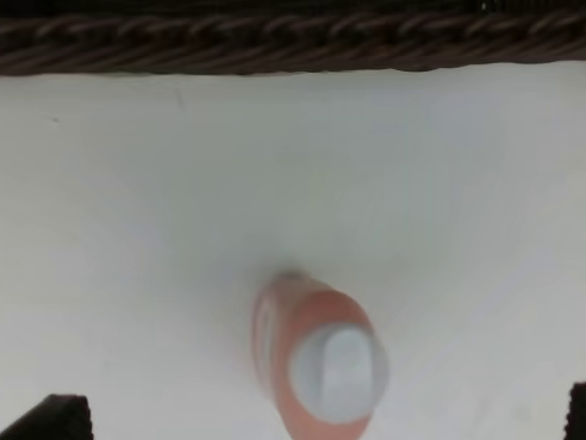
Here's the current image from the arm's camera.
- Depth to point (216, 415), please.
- about 11.7 in
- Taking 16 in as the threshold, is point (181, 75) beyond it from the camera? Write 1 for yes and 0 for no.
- 0
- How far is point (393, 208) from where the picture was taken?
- about 12.3 in
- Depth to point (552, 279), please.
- about 12.7 in
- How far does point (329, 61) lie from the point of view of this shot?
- about 8.1 in
